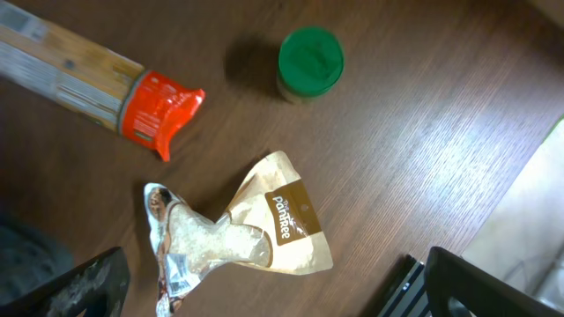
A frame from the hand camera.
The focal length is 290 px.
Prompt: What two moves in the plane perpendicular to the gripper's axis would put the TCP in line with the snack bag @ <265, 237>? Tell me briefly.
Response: It's 17 mm to the left and 144 mm down.

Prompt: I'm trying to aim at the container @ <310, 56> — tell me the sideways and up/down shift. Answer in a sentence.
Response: Lining up the fingers on the container @ <310, 56> means moving them 29 mm to the right and 45 mm up.

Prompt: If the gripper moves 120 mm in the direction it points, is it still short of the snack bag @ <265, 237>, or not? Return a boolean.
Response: True

